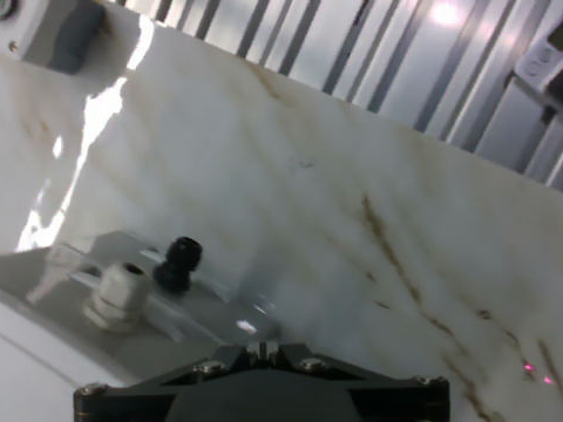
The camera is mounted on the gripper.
> If I'm looking through this camera, how far away is point x=429, y=136?
around 0.418 meters
> Estimate the distance from the camera to point x=244, y=102.
around 0.446 meters
> Can you tell how far point x=497, y=293 is from the camera?
around 0.416 meters
> How far off is point x=66, y=338 from whoever took this picture?
around 0.269 meters
> which one closer to camera, point x=419, y=109 or point x=43, y=354?
point x=43, y=354
> Based on this photo, what's the distance between point x=497, y=293 and point x=419, y=109?
around 0.156 meters
> how far is point x=43, y=354 from point x=66, y=338 in real life
around 0.013 meters
